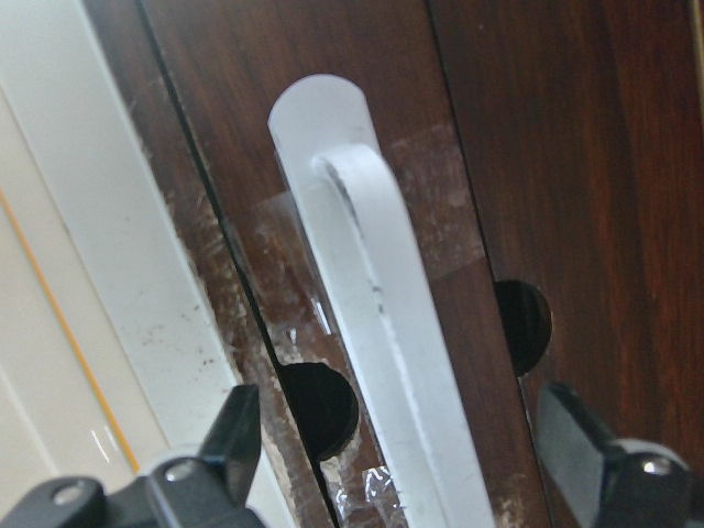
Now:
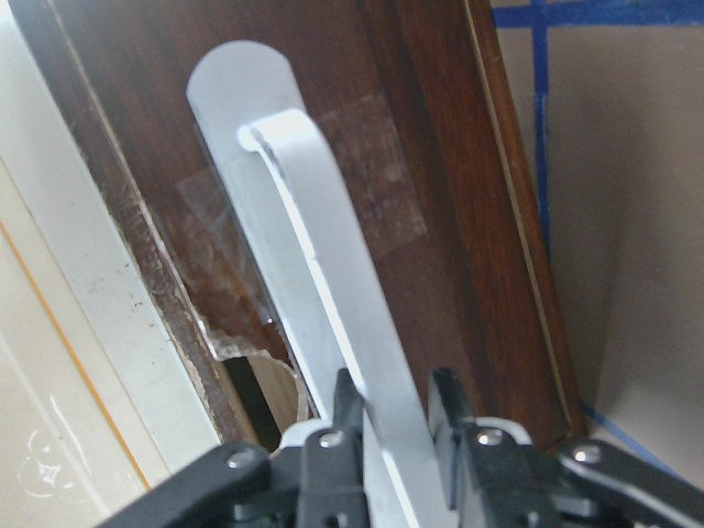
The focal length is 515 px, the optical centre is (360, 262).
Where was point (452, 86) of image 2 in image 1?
[659, 70]
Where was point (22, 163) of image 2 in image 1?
[58, 158]
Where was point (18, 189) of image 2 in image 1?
[51, 196]
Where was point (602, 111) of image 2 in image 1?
out of view
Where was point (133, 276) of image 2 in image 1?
[204, 323]
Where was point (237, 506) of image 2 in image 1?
on the gripper
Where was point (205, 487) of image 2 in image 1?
on the gripper
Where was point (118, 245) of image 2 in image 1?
[185, 280]
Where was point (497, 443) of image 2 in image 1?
on the gripper
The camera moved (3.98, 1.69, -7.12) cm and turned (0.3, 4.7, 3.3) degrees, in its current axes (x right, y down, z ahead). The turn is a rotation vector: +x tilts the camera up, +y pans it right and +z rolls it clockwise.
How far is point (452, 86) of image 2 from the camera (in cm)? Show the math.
Match in image 1: (659, 70)
Lens distortion: small
Without the rotation = (659, 70) rotated by (-0.3, -4.7, -3.3) degrees = (594, 66)
Disparity in x = 594 - 452 = 142 px
Pixels from centre = 594 - 360 = 234 px
Depth = (focal length * move right - pixels from centre * move ahead) / disparity = (515 * 3.98 - 234 * (-7.12)) / 142 = (2049.7 - (-1666.08)) / 142 = 3715.78 / 142 = 26.2 cm
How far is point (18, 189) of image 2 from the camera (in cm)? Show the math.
Match in image 1: (51, 196)
Lens distortion: small
Without the rotation = (51, 196) rotated by (-0.3, -4.7, -3.3) degrees = (-13, 215)
Disparity in x = -13 - 18 = -31 px
Pixels from centre = -13 - 360 = -373 px
Depth = (focal length * move right - pixels from centre * move ahead) / disparity = (515 * 3.98 - (-373) * (-7.12)) / (-31) = (2049.7 - 2655.76) / (-31) = -606.06 / (-31) = 19.6 cm
